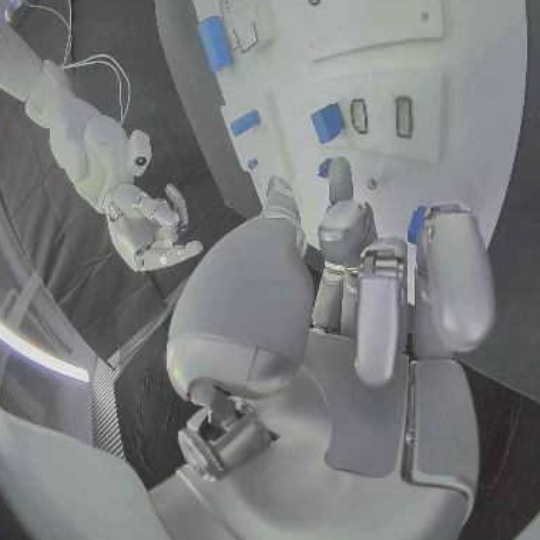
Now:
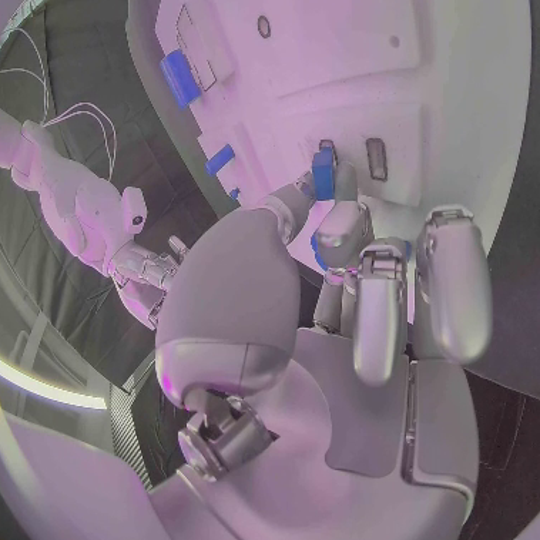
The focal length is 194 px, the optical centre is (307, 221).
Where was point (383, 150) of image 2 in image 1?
[410, 108]
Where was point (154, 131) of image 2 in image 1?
[169, 109]
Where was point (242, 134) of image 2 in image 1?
[272, 100]
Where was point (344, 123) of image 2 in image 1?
[376, 83]
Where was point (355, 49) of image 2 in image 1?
[393, 20]
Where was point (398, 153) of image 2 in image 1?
[422, 111]
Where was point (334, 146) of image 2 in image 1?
[365, 105]
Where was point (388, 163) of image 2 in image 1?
[413, 120]
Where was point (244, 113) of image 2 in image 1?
[276, 79]
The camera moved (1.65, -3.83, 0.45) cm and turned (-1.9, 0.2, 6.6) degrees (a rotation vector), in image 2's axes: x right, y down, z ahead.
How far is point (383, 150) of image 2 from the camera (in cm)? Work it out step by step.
In image 1: (410, 108)
Lens distortion: too large to triangulate
Depth by eye ≈ 10.3 cm
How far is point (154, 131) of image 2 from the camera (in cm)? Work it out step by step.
In image 1: (169, 109)
Lens distortion: too large to triangulate
Depth by eye ≈ 81.2 cm
